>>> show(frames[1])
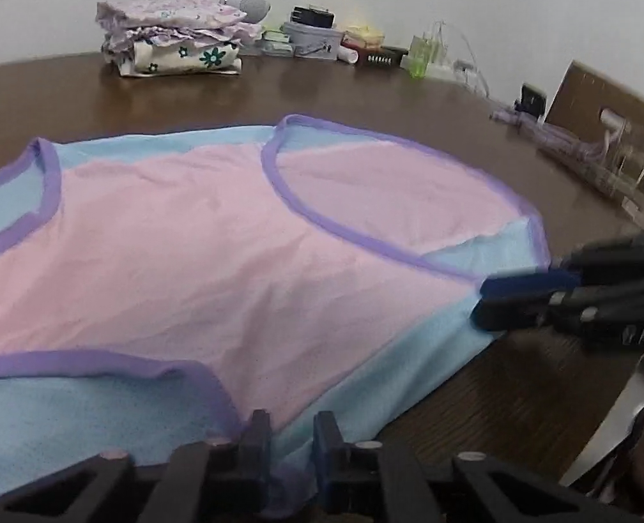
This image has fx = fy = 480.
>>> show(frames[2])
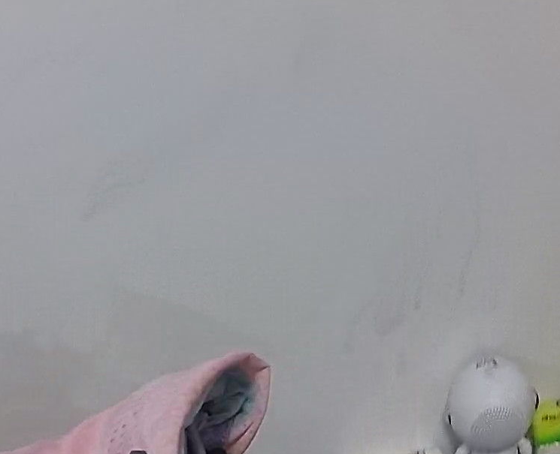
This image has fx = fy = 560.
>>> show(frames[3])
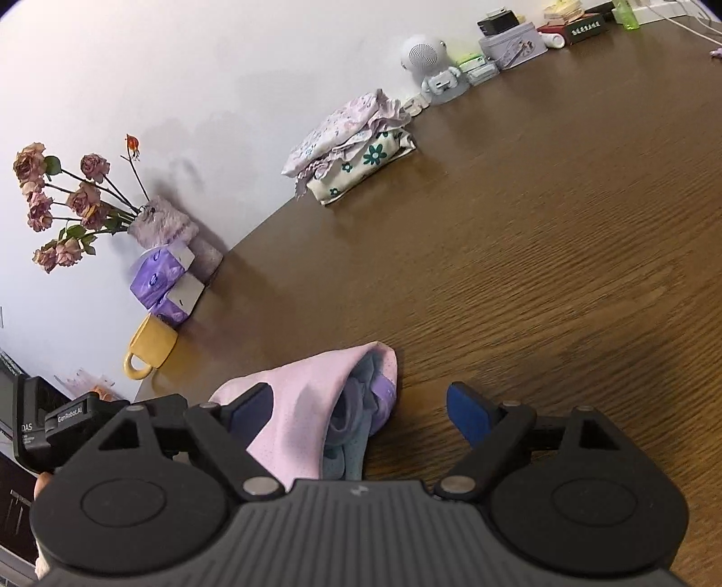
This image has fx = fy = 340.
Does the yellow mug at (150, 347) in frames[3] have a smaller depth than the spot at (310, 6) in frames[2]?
No
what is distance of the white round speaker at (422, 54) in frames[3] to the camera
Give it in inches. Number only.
17.5
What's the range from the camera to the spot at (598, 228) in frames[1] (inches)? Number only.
18.9
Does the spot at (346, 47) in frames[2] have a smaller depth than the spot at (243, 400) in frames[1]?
No
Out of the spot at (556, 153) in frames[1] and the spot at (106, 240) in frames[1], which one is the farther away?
spot at (556, 153) in frames[1]
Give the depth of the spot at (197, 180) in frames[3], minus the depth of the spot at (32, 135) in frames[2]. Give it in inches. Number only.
10.3
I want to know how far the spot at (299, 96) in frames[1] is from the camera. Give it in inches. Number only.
23.3
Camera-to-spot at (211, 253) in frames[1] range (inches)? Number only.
10.1
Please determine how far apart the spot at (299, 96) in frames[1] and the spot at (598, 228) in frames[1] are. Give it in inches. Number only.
15.8
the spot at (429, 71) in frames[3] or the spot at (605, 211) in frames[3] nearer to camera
spot at (605, 211) in frames[3]
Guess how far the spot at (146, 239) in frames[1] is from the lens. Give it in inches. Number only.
9.9
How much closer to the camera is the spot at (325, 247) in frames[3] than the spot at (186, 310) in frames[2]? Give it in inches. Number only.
3.4
